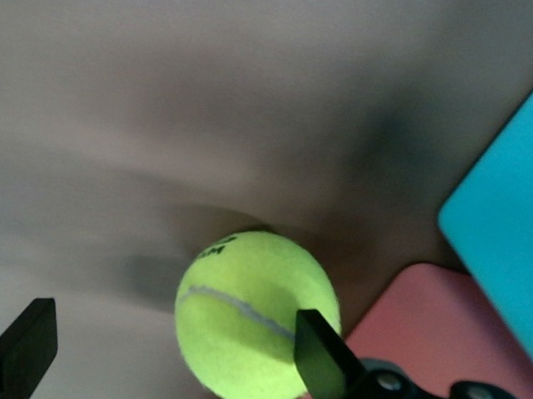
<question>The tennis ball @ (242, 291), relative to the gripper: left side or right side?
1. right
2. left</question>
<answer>1</answer>
